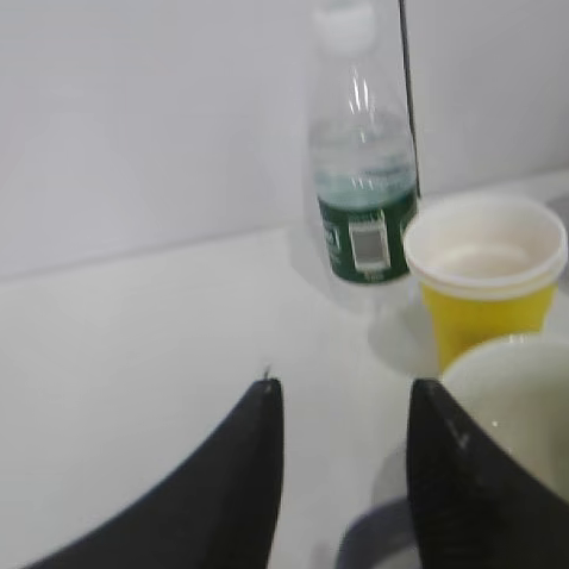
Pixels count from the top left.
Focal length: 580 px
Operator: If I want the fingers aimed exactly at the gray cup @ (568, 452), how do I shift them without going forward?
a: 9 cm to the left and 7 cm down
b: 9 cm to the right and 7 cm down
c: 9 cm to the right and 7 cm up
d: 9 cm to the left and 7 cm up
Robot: b
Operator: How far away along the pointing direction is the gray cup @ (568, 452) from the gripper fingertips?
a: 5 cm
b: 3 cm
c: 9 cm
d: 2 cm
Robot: c
